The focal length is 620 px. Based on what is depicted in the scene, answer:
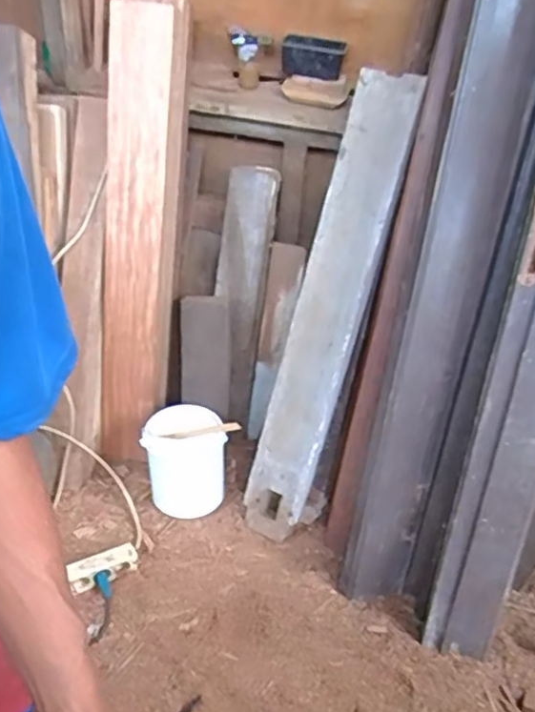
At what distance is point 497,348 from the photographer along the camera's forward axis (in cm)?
108.6

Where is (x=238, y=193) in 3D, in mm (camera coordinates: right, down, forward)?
(-67, -367, 1473)

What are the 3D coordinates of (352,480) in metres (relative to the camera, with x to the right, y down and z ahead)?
(0.181, 0.270, 1.311)

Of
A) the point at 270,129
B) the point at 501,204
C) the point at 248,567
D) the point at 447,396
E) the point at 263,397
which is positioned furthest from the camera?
the point at 263,397

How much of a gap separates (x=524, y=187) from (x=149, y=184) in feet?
2.408

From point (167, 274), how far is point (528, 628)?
112.7 cm

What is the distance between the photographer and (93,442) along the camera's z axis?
150.7 cm

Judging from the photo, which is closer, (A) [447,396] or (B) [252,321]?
(A) [447,396]

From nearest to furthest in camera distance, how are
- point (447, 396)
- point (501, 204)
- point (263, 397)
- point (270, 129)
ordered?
point (501, 204) < point (447, 396) < point (270, 129) < point (263, 397)

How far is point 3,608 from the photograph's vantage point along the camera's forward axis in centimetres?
41.5

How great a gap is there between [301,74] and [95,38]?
44.5 cm

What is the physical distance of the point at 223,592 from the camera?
50.28 inches

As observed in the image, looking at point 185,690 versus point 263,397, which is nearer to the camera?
point 185,690

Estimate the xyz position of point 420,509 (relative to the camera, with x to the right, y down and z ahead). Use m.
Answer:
(0.320, 0.325, 1.282)

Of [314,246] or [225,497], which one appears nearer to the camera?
[314,246]

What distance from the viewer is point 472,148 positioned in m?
1.091

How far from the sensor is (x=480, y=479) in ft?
3.726

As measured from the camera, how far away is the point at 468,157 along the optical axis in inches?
43.19

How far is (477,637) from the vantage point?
1.176 metres

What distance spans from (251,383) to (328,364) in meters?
0.359

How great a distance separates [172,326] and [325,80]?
24.97 inches

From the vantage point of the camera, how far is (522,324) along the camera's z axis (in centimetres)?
104.2

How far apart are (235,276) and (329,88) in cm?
46.2
